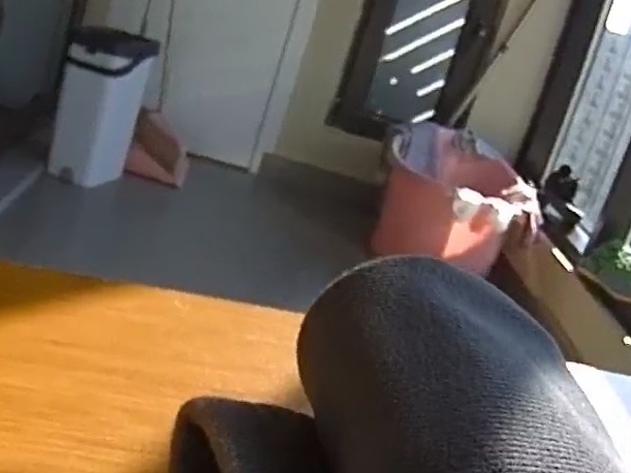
To hide the part of the grey garment at pixel [448, 405], which half of the photo should you cover, the left or right?
right
Which way should the gripper drift, right or left, to steer clear of the grey garment at pixel [448, 405]?
left
